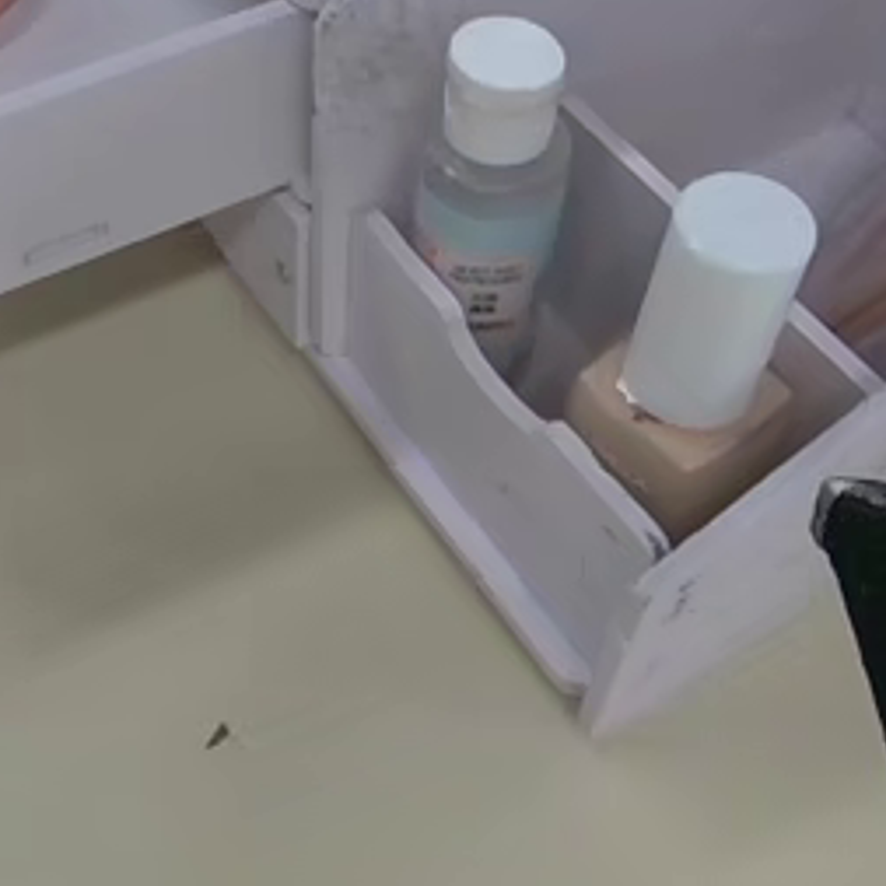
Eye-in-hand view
Input: If y grows downward from the top of the photo, does the beige bottle near (688, 411) have a smaller y than the white cap near (744, 236)?
Output: No
Input: If this photo were flipped upside down, would the beige bottle near (688, 411) appear above the white cap near (744, 236)?
Output: Yes
Input: Panning which way, right or left, would be sensible if you want the beige bottle near (688, 411) centred in the shot?
Output: Right
